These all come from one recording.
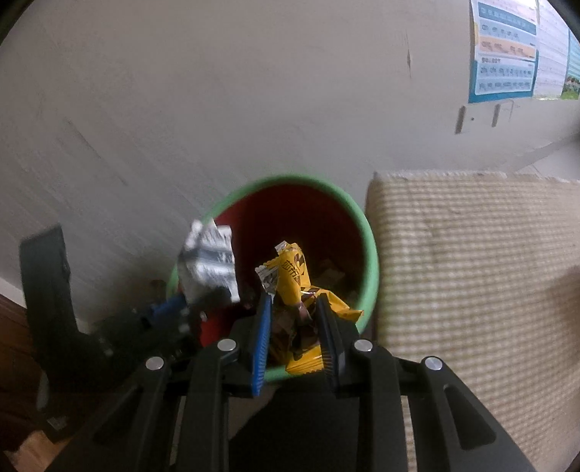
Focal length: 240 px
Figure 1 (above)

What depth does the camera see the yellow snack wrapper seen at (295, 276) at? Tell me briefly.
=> Depth: 11.8 cm.
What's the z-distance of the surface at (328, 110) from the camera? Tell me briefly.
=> Roughly 37.9 cm from the viewpoint.
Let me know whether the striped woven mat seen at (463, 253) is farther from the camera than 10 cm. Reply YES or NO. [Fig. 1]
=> YES
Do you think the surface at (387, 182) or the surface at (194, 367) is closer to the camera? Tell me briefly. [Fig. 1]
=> The surface at (194, 367) is closest.
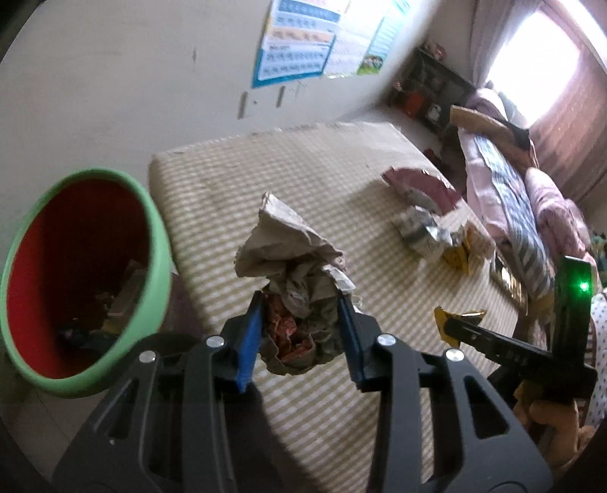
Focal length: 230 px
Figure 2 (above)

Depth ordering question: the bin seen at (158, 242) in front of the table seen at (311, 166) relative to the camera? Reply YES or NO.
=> YES
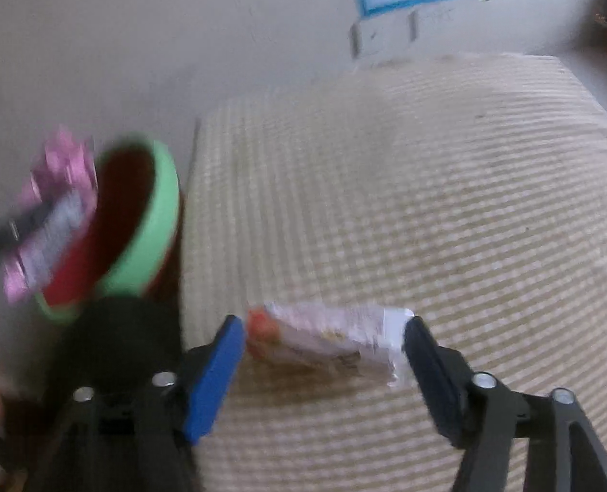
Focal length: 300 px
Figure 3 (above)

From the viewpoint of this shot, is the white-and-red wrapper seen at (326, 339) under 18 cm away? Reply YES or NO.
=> YES
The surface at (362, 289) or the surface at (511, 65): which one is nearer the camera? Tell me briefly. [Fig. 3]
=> I'd say the surface at (362, 289).
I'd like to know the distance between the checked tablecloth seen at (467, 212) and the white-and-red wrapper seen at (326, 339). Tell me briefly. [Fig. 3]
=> Somewhere around 14.4 cm.
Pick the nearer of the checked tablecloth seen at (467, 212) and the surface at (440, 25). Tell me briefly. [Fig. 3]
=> The checked tablecloth seen at (467, 212) is the nearer one.
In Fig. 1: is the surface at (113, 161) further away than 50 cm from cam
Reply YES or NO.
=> NO
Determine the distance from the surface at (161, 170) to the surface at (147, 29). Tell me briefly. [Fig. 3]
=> Looks like 29.0 cm.
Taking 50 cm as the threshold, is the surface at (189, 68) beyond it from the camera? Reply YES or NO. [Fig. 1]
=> NO
